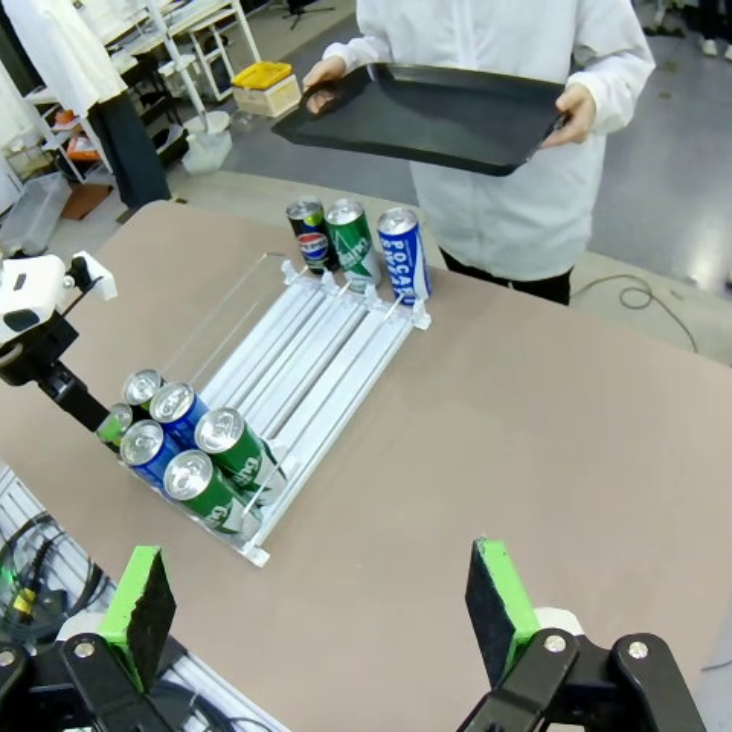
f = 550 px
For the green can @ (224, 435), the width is 1.9 in.
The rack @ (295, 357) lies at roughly 28.8 in from the camera.
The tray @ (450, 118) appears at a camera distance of 23.3 in.
